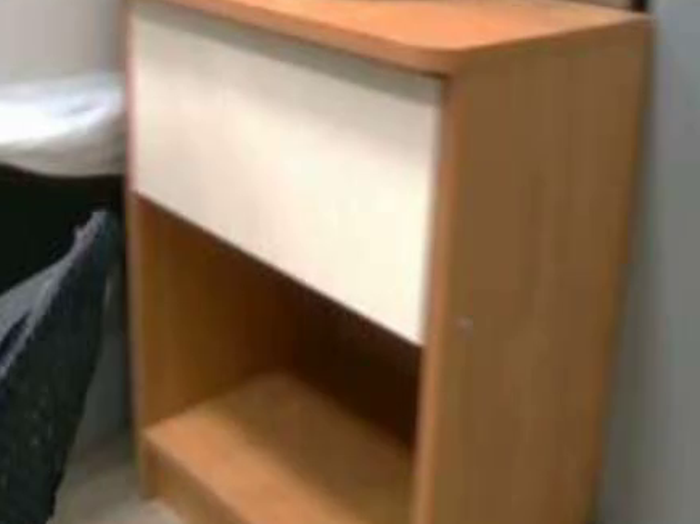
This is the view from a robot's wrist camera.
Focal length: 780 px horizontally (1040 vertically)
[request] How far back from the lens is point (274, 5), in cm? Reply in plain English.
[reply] The camera sees point (274, 5) at a depth of 56.9 centimetres.
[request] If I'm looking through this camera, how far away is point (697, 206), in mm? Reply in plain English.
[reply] The z-distance from the camera to point (697, 206) is 671 millimetres.
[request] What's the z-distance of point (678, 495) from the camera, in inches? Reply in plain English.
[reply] Looking through the camera, point (678, 495) is about 28.8 inches away.
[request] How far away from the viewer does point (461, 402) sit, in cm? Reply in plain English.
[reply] The z-distance from the camera to point (461, 402) is 55.5 centimetres.
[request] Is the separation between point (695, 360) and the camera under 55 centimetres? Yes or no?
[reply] no
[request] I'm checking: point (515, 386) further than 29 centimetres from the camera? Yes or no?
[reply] yes
